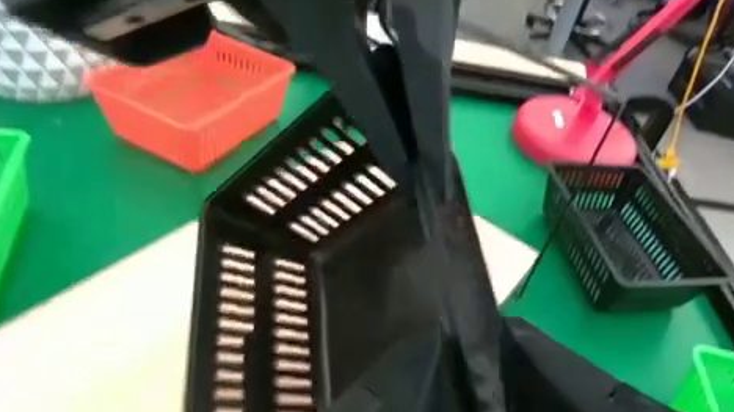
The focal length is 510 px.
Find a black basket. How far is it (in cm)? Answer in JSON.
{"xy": [645, 265], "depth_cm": 47.3}
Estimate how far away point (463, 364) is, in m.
0.105
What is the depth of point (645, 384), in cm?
37.4
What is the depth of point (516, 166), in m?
0.550
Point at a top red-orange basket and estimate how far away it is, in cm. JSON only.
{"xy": [185, 105], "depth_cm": 49.5}
